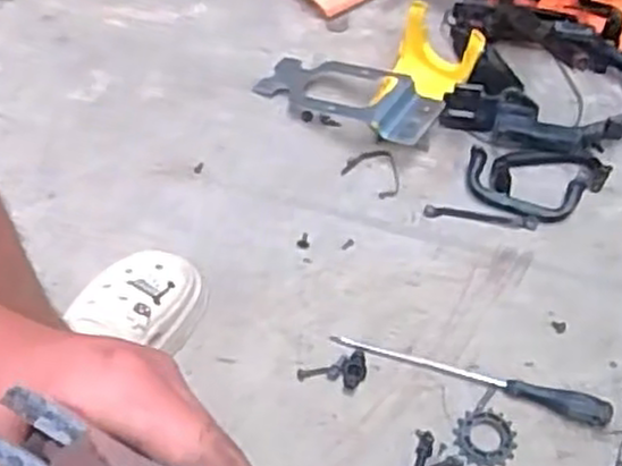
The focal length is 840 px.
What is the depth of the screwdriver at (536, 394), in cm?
90.4
